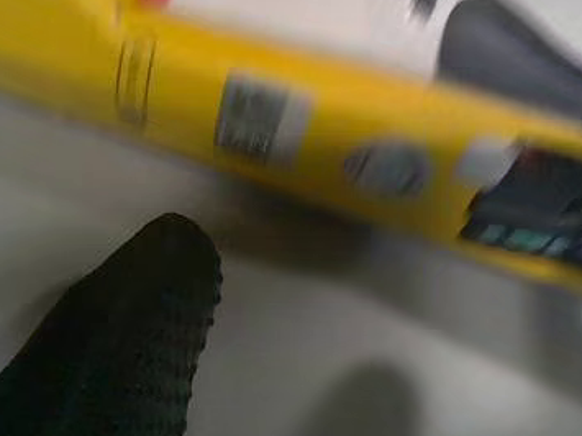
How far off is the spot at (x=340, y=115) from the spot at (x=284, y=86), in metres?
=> About 0.009 metres.
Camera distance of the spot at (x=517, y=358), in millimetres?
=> Estimated at 134 millimetres.
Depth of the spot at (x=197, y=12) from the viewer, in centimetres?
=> The spot at (x=197, y=12) sits about 10.0 centimetres away.
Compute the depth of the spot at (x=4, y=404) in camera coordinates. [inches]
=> Somewhere near 2.6 inches.
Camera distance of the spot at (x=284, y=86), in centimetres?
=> The spot at (x=284, y=86) sits about 9.6 centimetres away.
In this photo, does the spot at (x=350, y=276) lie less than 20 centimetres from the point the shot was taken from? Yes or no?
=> Yes.
